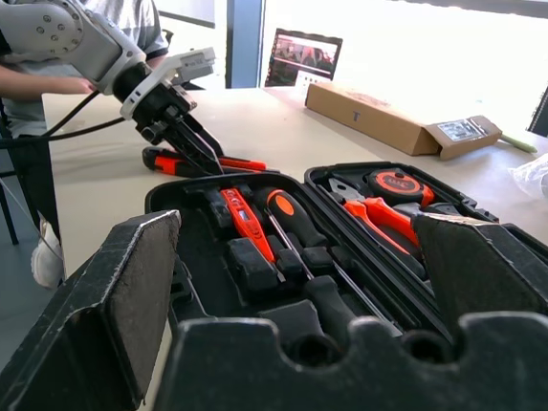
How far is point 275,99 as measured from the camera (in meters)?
0.780

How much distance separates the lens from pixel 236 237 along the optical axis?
0.296 metres

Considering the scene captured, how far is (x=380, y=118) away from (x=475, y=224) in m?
0.527

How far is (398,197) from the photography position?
0.354m

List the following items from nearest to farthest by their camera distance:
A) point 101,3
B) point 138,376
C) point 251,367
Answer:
point 251,367 < point 138,376 < point 101,3

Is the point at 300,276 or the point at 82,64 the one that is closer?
the point at 300,276

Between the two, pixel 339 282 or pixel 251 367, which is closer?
pixel 251 367

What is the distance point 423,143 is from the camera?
53.8 centimetres

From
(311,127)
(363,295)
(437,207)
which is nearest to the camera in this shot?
(363,295)

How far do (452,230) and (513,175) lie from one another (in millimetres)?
502

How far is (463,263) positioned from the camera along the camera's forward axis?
3.07 inches

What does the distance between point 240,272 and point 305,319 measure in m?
0.058

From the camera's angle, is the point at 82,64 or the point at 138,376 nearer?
the point at 138,376

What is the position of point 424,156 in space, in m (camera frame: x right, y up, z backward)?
(0.221, 0.072, -0.555)

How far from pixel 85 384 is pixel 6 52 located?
37.5 centimetres

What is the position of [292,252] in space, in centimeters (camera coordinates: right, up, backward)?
(1.2, -3.2, -25.7)

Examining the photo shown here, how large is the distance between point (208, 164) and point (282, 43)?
0.902 meters

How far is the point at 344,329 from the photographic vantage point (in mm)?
198

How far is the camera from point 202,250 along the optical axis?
277 mm

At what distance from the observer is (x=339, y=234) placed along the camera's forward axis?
28.0 cm

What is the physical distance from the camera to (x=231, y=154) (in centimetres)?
45.7

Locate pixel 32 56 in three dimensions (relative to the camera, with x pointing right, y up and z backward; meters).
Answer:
(-0.222, 0.137, -0.342)

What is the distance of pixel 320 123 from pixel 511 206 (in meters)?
0.312
